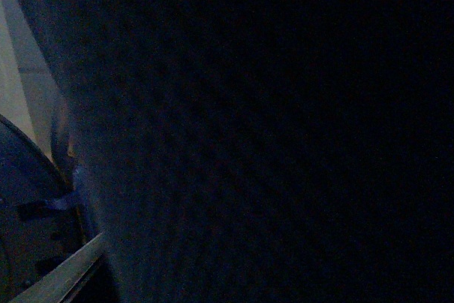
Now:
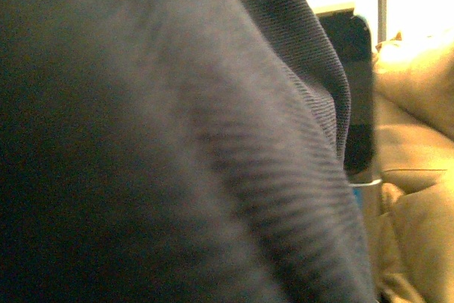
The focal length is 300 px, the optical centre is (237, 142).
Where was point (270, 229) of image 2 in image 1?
moved
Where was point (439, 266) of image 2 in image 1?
out of view
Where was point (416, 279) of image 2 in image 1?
out of view
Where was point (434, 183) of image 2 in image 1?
out of view
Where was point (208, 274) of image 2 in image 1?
moved
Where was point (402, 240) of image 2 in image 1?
out of view
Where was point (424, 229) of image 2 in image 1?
out of view
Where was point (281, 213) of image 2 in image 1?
moved
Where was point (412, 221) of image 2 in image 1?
out of view
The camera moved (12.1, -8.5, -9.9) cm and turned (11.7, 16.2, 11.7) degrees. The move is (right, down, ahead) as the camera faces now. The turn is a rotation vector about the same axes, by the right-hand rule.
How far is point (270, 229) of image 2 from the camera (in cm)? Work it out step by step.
In image 1: it moved, so can't triangulate
Estimated depth: about 5.9 cm
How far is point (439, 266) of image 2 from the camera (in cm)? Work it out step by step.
In image 1: out of view, so can't triangulate
Estimated depth: about 25.1 cm
